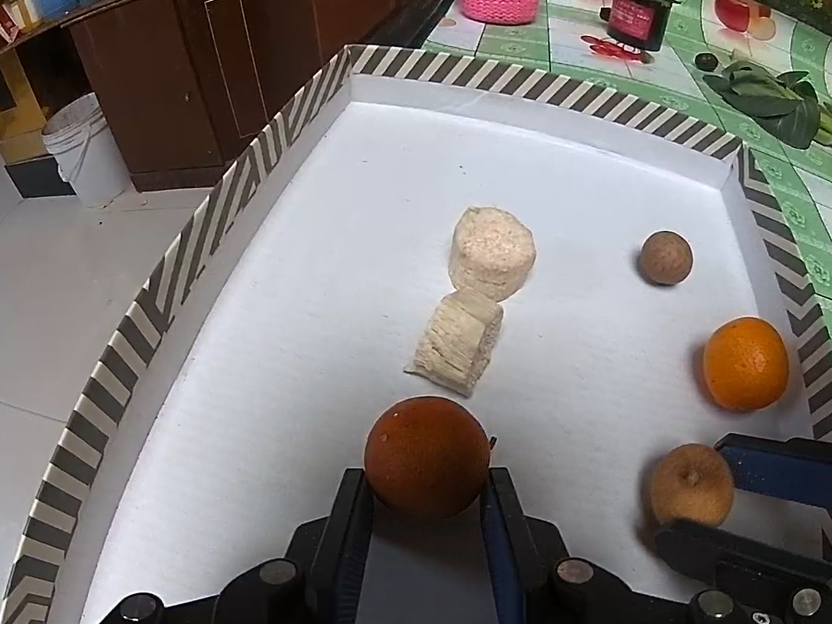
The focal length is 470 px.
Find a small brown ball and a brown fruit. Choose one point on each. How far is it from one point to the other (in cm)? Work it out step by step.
Small brown ball: pixel (667, 260), depth ~ 16.2 cm
Brown fruit: pixel (428, 451), depth ~ 10.7 cm
Gap in the image plane ~ 10.9 cm
Depth gap = 16.2 - 10.7 = 5.5 cm
Distance = sqrt(gap in the image plane**2 + depth gap**2) = sqrt(10.9**2 + 5.5**2) = 12.2 cm
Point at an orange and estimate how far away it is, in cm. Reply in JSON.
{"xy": [744, 354], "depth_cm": 12.8}
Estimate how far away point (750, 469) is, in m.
0.11
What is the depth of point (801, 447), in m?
0.10
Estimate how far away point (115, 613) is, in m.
0.06
